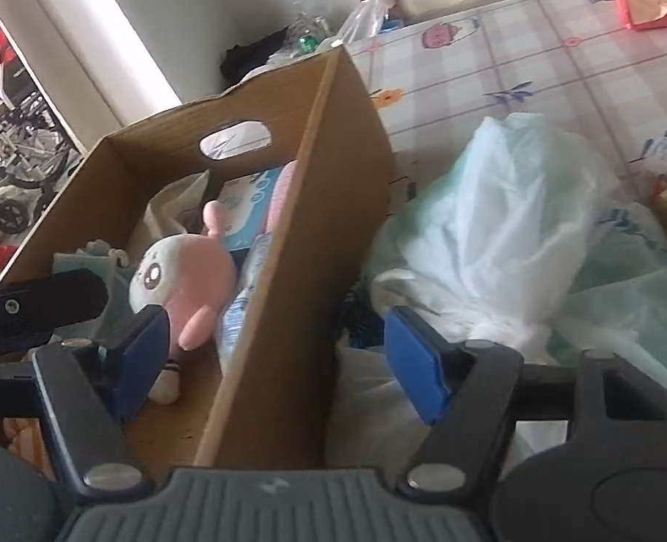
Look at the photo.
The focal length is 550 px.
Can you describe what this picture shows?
A gripper is positioned over an open cardboard box holding a pink and white plush toy and other items, beside a tied white plastic bag on a checked, flower-patterned surface.
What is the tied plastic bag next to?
The open cardboard box
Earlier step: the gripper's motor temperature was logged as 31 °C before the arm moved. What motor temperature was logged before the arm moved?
31 °C
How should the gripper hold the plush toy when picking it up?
Gently, around its soft body
Give me the depth of the spot at pixel x=12, y=40. Answer in a sentence.
In camera coordinates, the spot at pixel x=12, y=40 has a depth of 1.417 meters.
